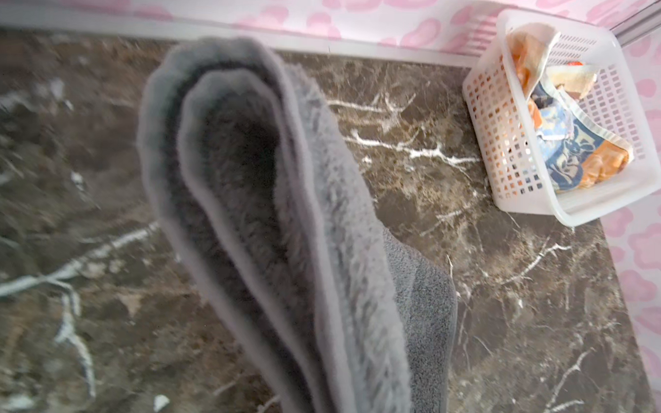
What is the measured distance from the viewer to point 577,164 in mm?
521

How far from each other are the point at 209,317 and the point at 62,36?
24.7 centimetres

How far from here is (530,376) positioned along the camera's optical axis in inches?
17.07

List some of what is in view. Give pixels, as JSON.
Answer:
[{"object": "doubled towel", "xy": [280, 218]}]

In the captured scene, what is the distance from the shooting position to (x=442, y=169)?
0.44m

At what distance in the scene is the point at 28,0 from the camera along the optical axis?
0.29 metres

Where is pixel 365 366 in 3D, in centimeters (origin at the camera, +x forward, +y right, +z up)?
(6.6, 0.7, -3.0)

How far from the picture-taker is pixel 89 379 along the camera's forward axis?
253 mm

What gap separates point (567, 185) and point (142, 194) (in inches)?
22.19

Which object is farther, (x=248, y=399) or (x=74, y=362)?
(x=248, y=399)

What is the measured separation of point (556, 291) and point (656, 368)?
35.8 cm

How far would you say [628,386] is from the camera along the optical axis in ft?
1.73

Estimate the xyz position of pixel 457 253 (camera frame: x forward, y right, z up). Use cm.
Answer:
(42.2, 16.8, -5.8)

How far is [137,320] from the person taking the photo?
27.2 centimetres

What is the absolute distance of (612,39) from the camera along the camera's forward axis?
53.0 cm

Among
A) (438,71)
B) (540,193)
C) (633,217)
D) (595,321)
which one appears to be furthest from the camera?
(633,217)

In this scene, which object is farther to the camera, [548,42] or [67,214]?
[548,42]

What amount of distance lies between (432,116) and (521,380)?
0.36 m
